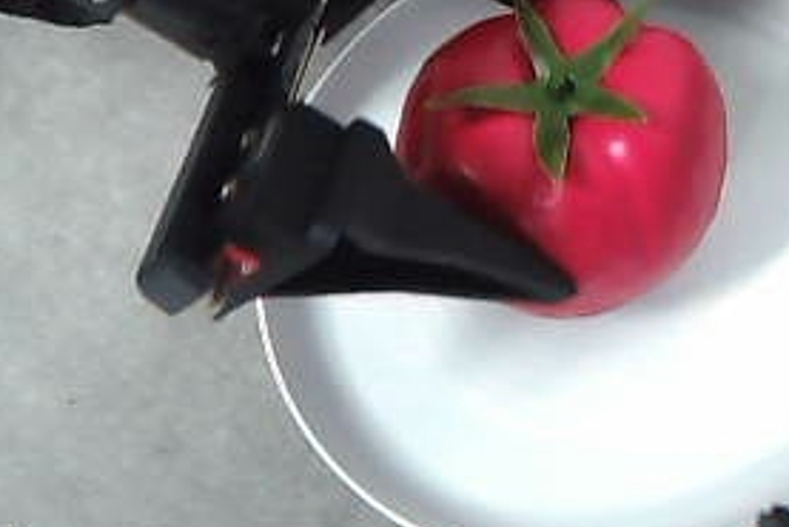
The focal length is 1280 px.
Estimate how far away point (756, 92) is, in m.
0.351
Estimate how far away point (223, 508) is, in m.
0.362
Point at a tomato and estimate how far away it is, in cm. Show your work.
Pixel: (568, 121)
Edge pixels: (478, 23), (681, 262)
Apparent size = √((681 - 478)² + (262 - 23)²) = 314 px
True size ≈ 7.3 cm
Distance = focal length · true size / apparent size = 1280 · 7.3 / 314 = 29.8 cm
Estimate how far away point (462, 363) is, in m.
0.351
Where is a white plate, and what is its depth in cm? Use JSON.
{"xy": [625, 440], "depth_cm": 32.9}
